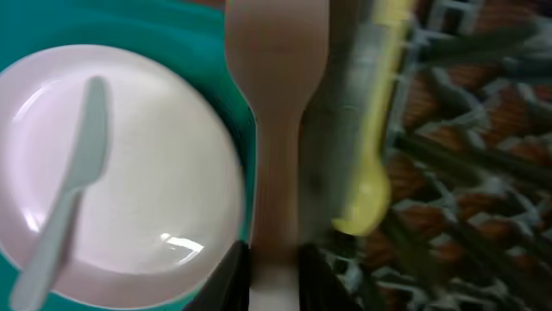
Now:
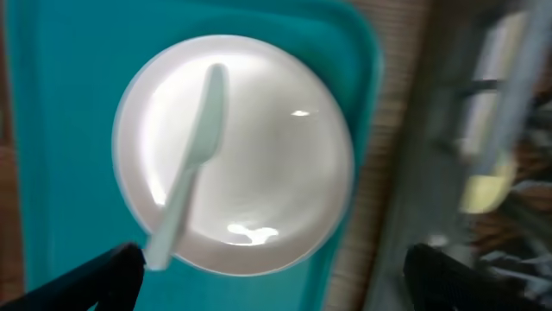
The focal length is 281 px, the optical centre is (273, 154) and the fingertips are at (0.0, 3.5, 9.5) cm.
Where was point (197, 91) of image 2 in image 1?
[74, 105]
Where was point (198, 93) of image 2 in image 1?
[77, 109]
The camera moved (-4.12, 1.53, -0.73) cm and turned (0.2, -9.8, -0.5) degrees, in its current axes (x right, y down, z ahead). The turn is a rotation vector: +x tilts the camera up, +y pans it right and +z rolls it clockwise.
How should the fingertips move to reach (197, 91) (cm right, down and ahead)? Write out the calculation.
In image 1: (74, 105)
Lens distortion: small
Corrected for the turn = (74, 105) rotated by (-0.2, 9.8, 0.5) degrees = (139, 109)
Shift in x = 139 − 197 = -58 px
Pixels from centre = 139 − 273 = -134 px
Depth = (focal length × move right − pixels from centre × move ahead) / shift = (281 × (-4.12) − (-134) × (-0.73)) / (-58) = (-1157.72 − 97.82) / (-58) = -1255.54 / (-58) = 21.6 cm
Right of the camera = (x − centre x) × depth / focal length = (197 − 273) × 21.6 / 281 = -5.8 cm
Down from the camera = (y − centre y) × depth / focal length = (91 − 154) × 21.6 / 281 = -4.8 cm
Offset = (right, down, depth) − fingertips = (-5.8, -4.8, 21.6) − (0.0, 3.5, 9.5) = (-5.8, -8.3, 12.1) cm
Would closing now pinch that exact spot? no
